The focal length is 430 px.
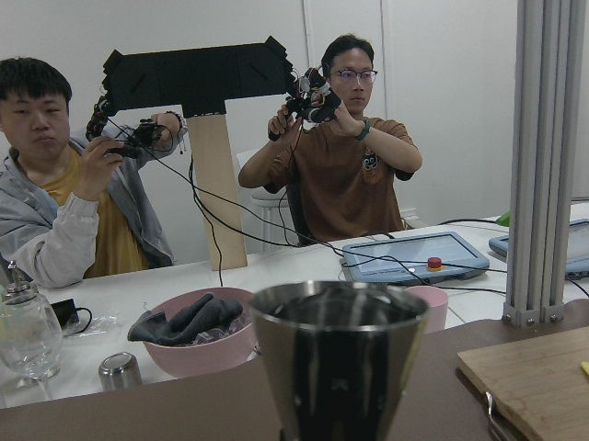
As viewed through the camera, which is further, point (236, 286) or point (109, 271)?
point (109, 271)

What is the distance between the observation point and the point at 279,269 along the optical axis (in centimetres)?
107.8

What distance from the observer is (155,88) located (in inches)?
38.49

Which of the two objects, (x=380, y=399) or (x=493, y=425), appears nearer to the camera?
(x=380, y=399)

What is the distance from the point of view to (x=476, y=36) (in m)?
2.425

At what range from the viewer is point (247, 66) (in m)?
0.989

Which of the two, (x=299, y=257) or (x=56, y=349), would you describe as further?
(x=299, y=257)

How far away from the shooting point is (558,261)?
0.525 m

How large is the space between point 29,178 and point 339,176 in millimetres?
936

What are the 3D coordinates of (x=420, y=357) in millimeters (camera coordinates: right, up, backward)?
(148, -160, -508)

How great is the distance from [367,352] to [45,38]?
2.415 m

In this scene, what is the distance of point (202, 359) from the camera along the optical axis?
1.947 feet

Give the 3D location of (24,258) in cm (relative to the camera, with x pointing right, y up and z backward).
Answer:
(-68.5, -9.0, -108.1)

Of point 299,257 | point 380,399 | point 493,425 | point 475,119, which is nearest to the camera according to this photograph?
point 380,399

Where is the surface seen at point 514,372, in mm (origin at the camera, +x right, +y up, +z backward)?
(228, -155, -443)

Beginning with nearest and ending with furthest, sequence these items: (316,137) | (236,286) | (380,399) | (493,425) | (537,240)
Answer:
(380,399) < (493,425) < (537,240) < (236,286) < (316,137)

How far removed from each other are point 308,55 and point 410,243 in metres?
1.525

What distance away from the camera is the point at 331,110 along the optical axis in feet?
3.620

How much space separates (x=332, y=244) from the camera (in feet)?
3.982

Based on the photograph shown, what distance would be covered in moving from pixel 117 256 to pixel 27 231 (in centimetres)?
30.3

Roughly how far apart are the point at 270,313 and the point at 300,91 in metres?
1.007

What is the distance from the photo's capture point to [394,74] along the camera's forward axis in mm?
2387

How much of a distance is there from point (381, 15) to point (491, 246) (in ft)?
5.588
